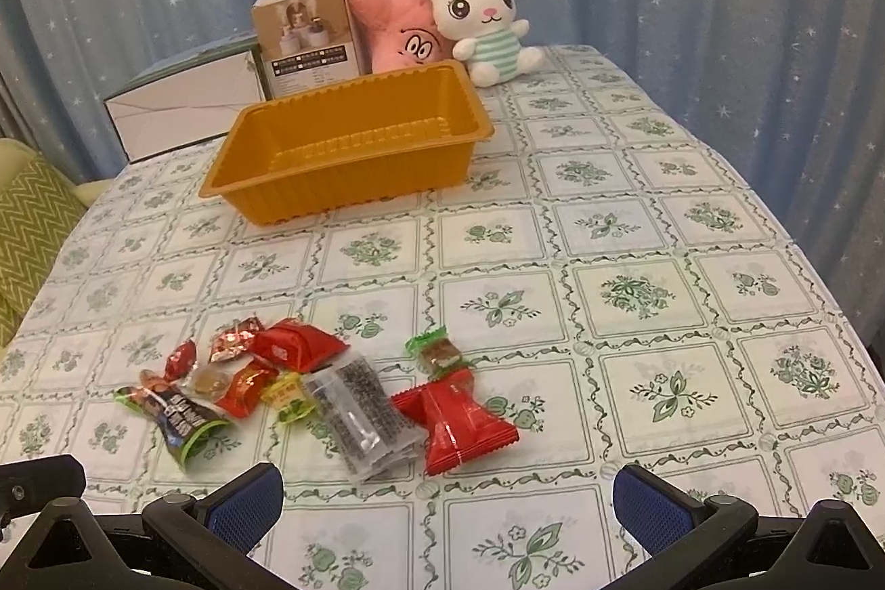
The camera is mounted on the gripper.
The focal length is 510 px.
From this photo, how wide is the red snack packet seen at column 293, row 345?
0.033 metres.
Distance from the red snack packet seen at column 293, row 345 to the orange plastic tray seen at column 433, row 118?
0.371 metres.
Between the cushion seen at column 18, row 262 and the red snack packet seen at column 293, row 345, which is at greater depth?
The cushion.
